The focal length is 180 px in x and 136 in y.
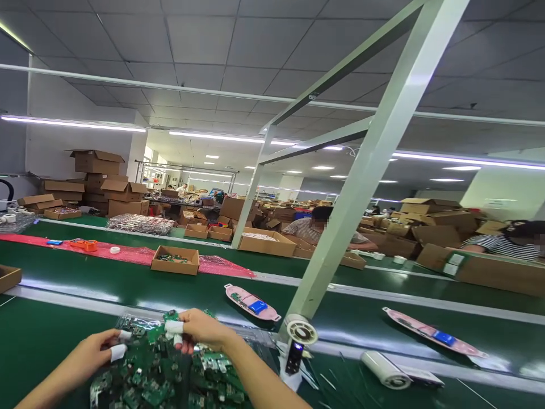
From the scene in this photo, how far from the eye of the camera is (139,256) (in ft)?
2.367

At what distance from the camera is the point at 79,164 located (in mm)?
1940

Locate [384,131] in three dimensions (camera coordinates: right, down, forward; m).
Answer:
(0.193, -0.189, 0.503)

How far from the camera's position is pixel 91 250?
59.8 centimetres

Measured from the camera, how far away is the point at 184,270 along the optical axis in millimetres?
722

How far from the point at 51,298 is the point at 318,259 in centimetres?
78.8

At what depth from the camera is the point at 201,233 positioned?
134.1 centimetres

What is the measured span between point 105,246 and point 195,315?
2.612 feet

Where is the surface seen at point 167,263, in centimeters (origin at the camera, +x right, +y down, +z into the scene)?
(-41.7, 35.1, 68.7)

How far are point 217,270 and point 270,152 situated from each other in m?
0.895

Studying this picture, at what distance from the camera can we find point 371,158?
1.682 feet

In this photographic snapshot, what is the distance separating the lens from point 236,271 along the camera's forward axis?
93.0 cm

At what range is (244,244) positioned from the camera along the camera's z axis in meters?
1.328

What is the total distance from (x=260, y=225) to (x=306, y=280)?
3649 millimetres

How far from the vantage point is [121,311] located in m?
0.379

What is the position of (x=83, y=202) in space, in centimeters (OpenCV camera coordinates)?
(-302.0, -5.9, 204.7)
